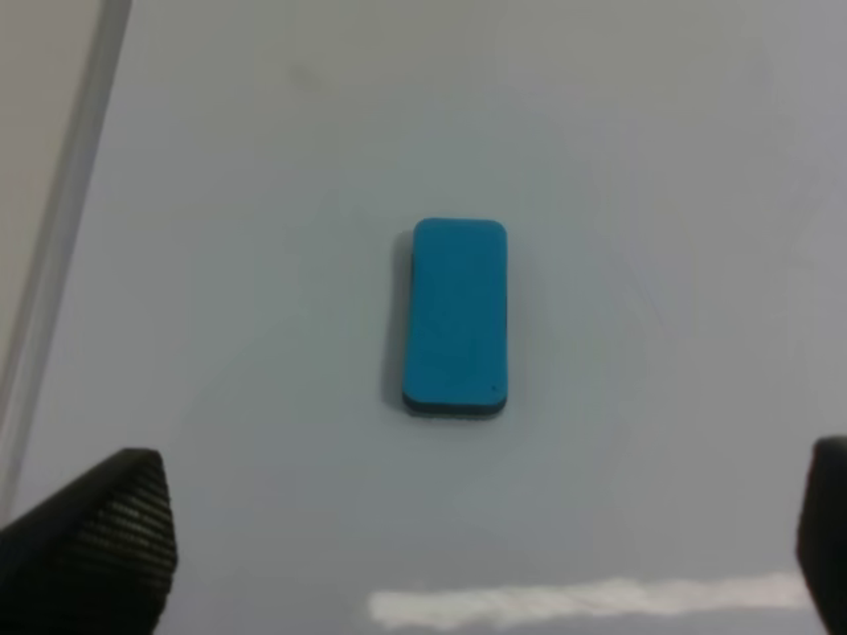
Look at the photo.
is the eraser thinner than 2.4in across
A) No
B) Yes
B) Yes
